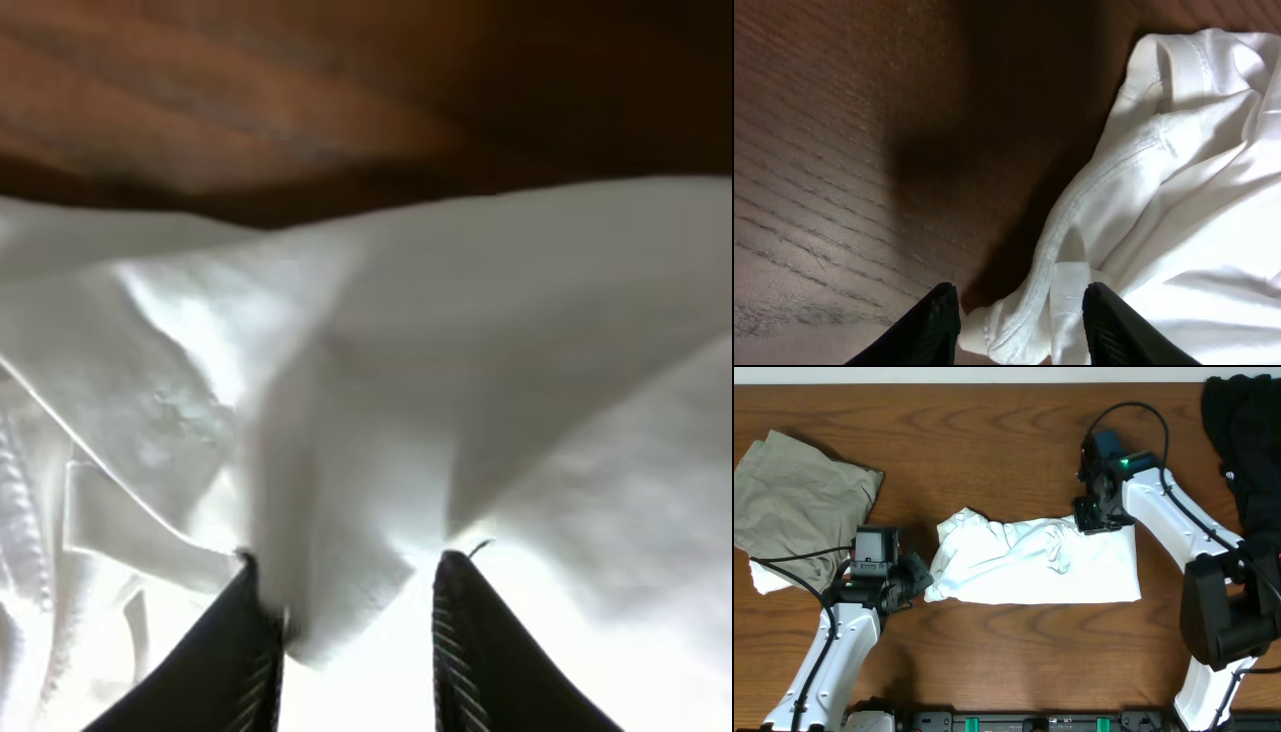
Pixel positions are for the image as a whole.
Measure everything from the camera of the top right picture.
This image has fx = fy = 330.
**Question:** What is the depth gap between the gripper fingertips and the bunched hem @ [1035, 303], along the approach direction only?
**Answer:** 1.9 cm.

